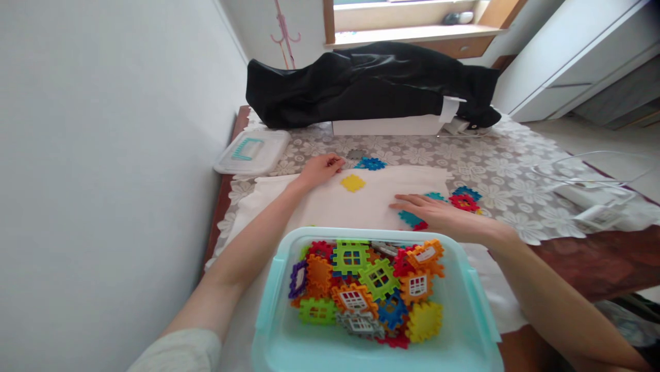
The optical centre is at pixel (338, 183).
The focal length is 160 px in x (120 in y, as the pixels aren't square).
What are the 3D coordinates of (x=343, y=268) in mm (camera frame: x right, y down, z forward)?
(7, 157, 227)

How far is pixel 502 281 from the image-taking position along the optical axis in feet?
0.925

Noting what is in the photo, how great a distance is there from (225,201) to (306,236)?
312mm

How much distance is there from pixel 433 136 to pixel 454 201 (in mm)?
310

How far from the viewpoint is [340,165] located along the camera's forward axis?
42.5 centimetres

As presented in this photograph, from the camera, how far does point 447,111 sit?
41.7cm

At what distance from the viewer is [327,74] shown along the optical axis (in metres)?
0.422

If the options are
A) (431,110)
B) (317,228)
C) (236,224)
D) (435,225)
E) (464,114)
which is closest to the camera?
(317,228)

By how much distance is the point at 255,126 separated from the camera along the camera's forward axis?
61.2 centimetres

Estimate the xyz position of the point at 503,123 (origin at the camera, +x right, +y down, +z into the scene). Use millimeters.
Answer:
(594, -284, 586)

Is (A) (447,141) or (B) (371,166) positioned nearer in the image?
(B) (371,166)

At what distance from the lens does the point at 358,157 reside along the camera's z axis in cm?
47.5

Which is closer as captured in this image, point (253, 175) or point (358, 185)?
point (358, 185)

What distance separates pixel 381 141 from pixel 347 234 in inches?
17.35

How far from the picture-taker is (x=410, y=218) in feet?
1.174

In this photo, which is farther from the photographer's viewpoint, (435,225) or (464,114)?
(464,114)

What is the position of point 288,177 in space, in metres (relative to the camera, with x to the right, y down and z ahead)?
(-0.131, -0.019, 0.427)

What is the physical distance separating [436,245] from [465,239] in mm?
68

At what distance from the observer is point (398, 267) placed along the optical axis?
0.211 m

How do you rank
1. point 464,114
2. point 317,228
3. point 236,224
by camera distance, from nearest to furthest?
point 317,228 < point 236,224 < point 464,114

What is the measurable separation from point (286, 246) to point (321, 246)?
0.082 metres

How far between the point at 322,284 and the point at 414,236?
0.526 ft

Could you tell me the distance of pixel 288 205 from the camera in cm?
32.6
